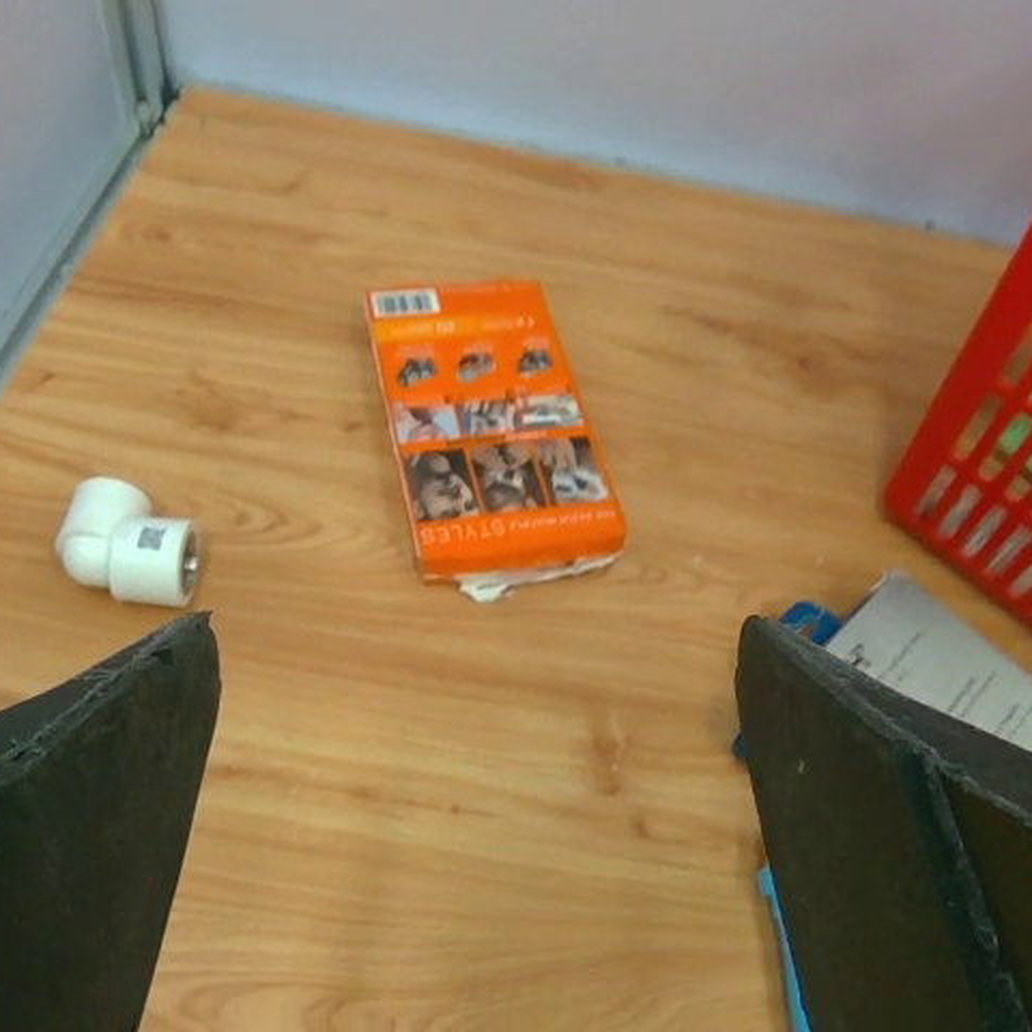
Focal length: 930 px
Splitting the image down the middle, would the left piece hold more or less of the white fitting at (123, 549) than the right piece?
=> more
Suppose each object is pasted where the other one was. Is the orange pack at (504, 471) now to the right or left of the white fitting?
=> left
